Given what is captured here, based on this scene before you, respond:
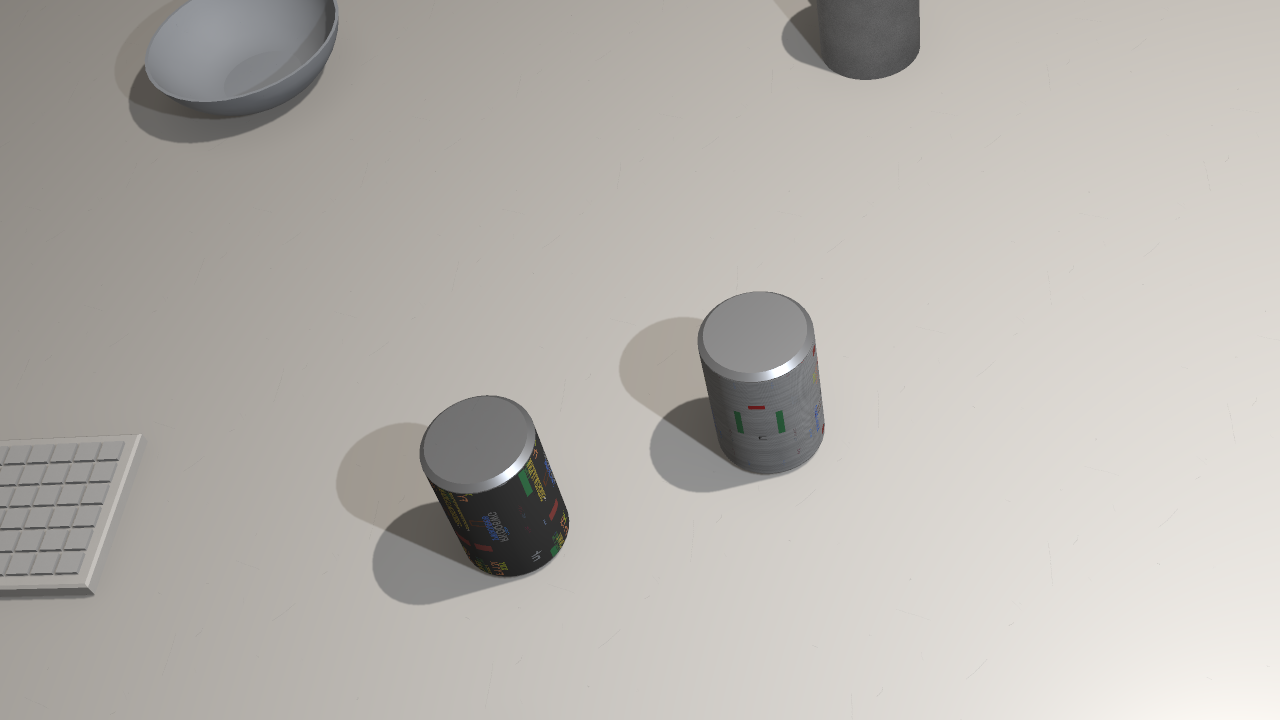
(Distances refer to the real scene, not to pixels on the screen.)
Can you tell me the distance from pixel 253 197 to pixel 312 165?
5.8cm

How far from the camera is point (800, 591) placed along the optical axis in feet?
2.902

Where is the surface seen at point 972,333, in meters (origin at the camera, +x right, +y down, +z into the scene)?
(0.235, -0.019, 0.988)

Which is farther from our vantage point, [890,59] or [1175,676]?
[890,59]

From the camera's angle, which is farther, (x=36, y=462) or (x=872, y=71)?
(x=872, y=71)

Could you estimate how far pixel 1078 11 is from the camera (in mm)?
1180

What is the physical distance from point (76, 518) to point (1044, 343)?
69.6 centimetres

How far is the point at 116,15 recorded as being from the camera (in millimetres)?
1422

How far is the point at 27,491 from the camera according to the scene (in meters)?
1.023

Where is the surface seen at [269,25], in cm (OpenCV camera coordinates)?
(-35.5, -32.1, 133.9)

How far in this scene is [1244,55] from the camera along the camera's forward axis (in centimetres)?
111.4

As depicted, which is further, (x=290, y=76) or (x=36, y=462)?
(x=290, y=76)

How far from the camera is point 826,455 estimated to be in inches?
37.20

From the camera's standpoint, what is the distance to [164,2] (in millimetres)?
1422

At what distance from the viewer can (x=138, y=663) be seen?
0.934 metres

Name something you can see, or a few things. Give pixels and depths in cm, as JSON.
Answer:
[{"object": "can", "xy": [495, 485], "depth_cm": 84.4}]

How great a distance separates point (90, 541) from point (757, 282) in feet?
1.694

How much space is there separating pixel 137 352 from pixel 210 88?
314 mm
